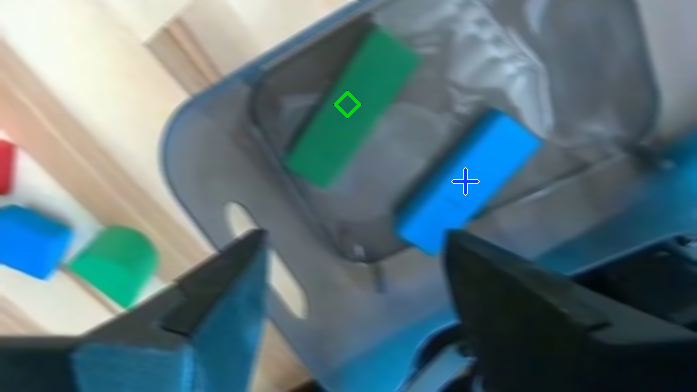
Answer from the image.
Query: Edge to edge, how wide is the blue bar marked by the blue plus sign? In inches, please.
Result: The breadth of the blue bar marked by the blue plus sign is about 1.1 inches.
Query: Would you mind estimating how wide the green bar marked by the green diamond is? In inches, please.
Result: The width across the green bar marked by the green diamond works out to 1.0 inches.
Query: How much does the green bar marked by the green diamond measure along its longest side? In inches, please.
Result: The longest visible dimension of the green bar marked by the green diamond is 3.0 inches.
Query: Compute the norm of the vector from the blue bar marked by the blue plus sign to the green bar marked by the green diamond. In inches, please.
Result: The real-world distance between the blue bar marked by the blue plus sign and the green bar marked by the green diamond is approximately 2.6 inches.
